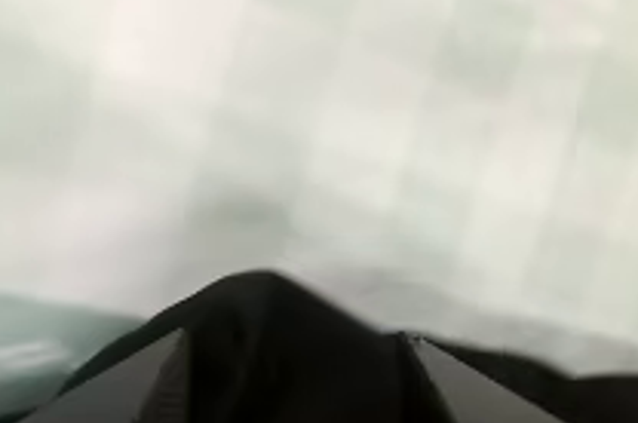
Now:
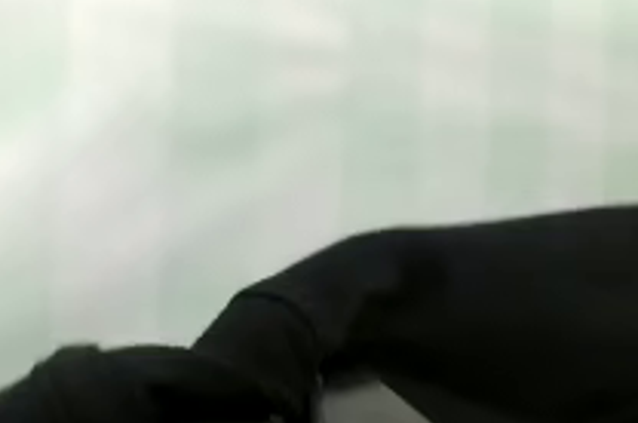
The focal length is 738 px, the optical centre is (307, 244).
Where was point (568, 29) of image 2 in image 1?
out of view
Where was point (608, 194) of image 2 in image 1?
out of view
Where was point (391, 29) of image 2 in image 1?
out of view
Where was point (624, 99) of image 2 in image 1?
out of view
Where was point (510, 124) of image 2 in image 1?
out of view
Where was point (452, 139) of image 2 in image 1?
out of view
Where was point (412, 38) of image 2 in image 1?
out of view
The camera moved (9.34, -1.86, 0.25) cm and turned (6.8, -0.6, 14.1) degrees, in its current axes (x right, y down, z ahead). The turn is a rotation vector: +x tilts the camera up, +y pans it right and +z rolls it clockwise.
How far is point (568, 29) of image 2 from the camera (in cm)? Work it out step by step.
Same point in image 1: out of view, so can't triangulate
Estimated depth ≈ 38.1 cm
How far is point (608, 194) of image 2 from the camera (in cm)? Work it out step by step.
Same point in image 1: out of view, so can't triangulate
Estimated depth ≈ 39.0 cm
